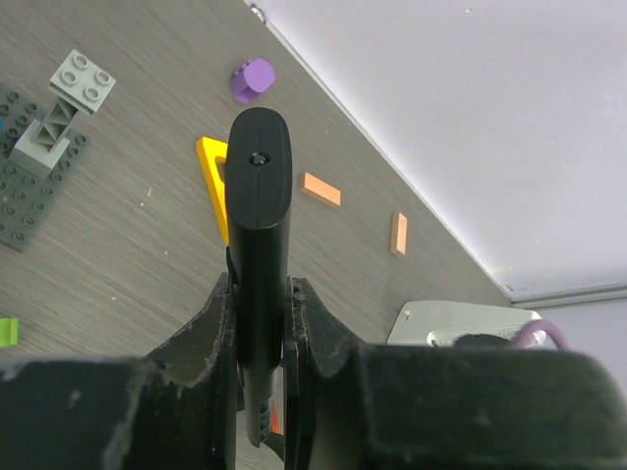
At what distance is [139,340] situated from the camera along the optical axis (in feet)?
1.271

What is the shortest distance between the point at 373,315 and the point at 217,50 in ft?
1.459

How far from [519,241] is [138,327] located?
2.663 feet

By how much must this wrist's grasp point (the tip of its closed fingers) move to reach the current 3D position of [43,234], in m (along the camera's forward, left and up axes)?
(0.200, 0.220, 0.019)

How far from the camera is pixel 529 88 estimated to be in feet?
2.211

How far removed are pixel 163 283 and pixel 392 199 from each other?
48.2 cm

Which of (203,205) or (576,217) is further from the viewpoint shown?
(576,217)

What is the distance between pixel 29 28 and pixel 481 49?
1.928ft

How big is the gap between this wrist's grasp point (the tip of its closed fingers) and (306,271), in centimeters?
42.6

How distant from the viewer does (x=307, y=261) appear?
580mm

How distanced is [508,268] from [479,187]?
0.268 meters

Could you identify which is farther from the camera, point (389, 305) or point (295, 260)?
point (389, 305)

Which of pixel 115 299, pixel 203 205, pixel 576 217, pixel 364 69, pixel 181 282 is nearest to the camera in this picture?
pixel 115 299

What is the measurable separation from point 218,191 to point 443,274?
52.8 centimetres

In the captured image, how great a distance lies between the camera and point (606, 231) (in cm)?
85.5

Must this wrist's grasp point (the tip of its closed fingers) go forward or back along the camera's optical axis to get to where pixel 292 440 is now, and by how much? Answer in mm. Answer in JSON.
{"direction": "back", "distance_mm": 54}

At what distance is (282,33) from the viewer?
0.693m

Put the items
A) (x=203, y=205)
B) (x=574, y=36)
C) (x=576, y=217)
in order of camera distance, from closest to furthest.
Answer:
(x=203, y=205) < (x=574, y=36) < (x=576, y=217)

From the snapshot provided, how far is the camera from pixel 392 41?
666 millimetres

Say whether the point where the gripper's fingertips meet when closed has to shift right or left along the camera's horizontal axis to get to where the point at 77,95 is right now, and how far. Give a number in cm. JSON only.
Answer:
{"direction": "left", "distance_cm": 13.5}

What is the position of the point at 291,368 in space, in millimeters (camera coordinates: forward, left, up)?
(92, 5, -29)

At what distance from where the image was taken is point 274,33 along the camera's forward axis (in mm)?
681

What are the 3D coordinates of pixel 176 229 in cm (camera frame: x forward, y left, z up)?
(44.7, 14.8, 0.6)

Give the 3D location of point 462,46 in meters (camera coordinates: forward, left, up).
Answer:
(0.648, -0.220, 0.281)

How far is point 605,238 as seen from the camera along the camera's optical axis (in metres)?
0.867

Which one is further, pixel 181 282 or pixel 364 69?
pixel 364 69

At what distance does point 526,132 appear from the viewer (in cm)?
73.3
